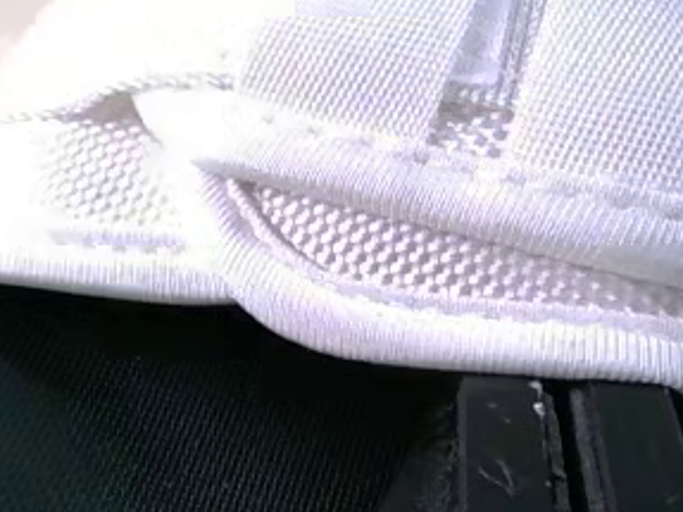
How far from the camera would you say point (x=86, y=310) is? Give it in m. 0.106m.
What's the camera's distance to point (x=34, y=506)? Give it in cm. 9.5cm.
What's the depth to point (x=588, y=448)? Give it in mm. 67mm.
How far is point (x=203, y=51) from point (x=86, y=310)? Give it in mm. 33mm.
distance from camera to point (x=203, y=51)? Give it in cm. 9.1cm.
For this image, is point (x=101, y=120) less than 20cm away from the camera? Yes.
